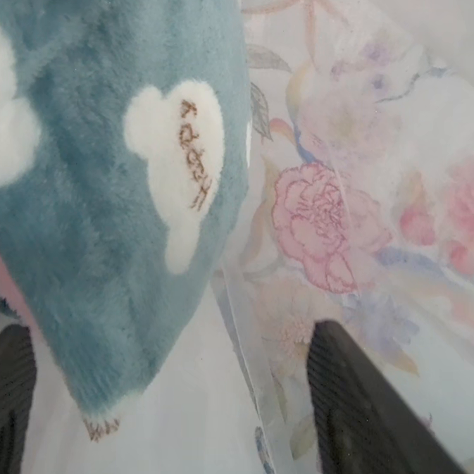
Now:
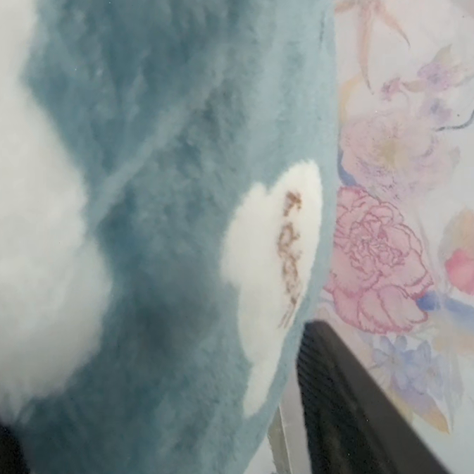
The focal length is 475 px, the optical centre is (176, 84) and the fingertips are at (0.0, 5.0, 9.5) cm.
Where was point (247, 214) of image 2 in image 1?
[144, 106]
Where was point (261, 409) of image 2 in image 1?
[186, 274]
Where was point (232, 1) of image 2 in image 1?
out of view
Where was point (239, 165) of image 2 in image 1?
[130, 67]
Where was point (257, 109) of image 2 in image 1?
[142, 31]
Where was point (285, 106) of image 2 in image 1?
[171, 35]
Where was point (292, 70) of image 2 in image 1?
[174, 10]
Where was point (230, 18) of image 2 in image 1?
out of view
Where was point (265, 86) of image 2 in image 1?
[147, 16]
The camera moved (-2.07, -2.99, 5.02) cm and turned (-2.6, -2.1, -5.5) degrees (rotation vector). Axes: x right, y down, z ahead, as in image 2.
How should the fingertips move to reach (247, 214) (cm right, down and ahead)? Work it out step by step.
In image 1: (144, 106)
Lens distortion: small
Corrected for the turn = (144, 106) rotated by (2.6, 2.1, 5.5) degrees = (161, 82)
Shift in y = 82 - 214 = -132 px
Pixels from centre = 82 - 84 = -2 px
Depth = (focal length * move down - pixels from centre * move ahead) / shift = (475 * (-2.99) - (-2) * 5.02) / (-132) = (-1420.25 - (-10.04)) / (-132) = -1410.21 / (-132) = 10.7 cm
Right of the camera = (x - centre x) * depth / focal length = (247 - 176) * 10.7 / 475 = 1.6 cm
Down from the camera = (y - centre y) * depth / focal length = (214 - 84) * 10.7 / 475 = 2.9 cm
Offset = (right, down, depth) - fingertips = (1.6, 2.9, 10.7) - (0.0, 5.0, 9.5) = (1.6, -2.1, 1.2) cm
Between the fingers? no
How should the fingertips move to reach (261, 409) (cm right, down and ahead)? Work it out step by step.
In image 1: (186, 274)
Lens distortion: small
Corrected for the turn = (186, 274) rotated by (2.6, 2.1, 5.5) degrees = (186, 250)
Shift in y = 250 - 409 = -159 px
Pixels from centre = 250 - 84 = 166 px
Depth = (focal length * move down - pixels from centre * move ahead) / shift = (475 * (-2.99) - 166 * 5.02) / (-159) = (-1420.25 - 833.32) / (-159) = -2253.57 / (-159) = 14.2 cm
Right of the camera: about 2.6 cm
Down from the camera: about 9.1 cm
Offset = (right, down, depth) - fingertips = (2.6, 9.1, 14.2) - (0.0, 5.0, 9.5) = (2.6, 4.1, 4.7) cm
Between the fingers? no
